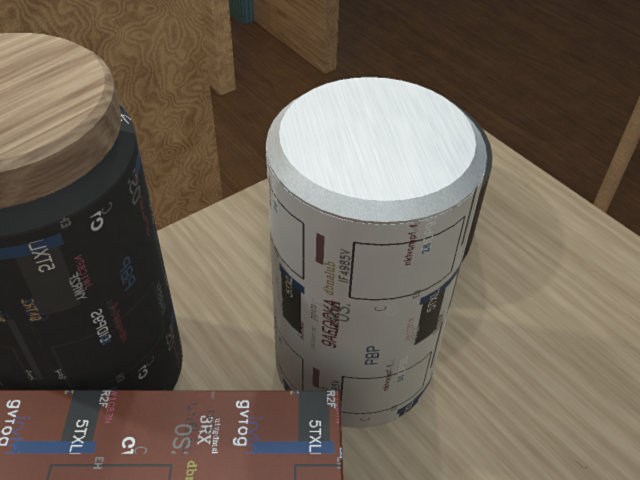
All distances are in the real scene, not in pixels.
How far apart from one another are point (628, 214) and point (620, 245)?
4.320ft

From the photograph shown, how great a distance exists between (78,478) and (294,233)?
9.7 centimetres

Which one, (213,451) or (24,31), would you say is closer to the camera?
(213,451)

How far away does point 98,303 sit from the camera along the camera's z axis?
210 millimetres

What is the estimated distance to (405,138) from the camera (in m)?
0.20

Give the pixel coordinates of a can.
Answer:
[368, 239]

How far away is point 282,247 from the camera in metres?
0.21

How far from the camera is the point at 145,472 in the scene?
0.675ft

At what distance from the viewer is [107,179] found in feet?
0.62

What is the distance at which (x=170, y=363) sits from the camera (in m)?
0.27

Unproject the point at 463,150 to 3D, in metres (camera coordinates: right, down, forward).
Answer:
(0.042, -0.026, 0.200)

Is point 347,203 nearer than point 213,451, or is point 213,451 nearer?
point 347,203

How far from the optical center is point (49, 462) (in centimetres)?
20.7

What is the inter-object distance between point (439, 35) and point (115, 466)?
2004 millimetres

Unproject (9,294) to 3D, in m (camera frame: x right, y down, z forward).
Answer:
(-0.087, 0.015, 0.193)

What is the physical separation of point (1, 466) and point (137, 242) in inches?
3.05

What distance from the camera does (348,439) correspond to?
0.882 feet

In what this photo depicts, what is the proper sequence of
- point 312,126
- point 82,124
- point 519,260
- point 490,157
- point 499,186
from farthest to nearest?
1. point 499,186
2. point 519,260
3. point 490,157
4. point 312,126
5. point 82,124
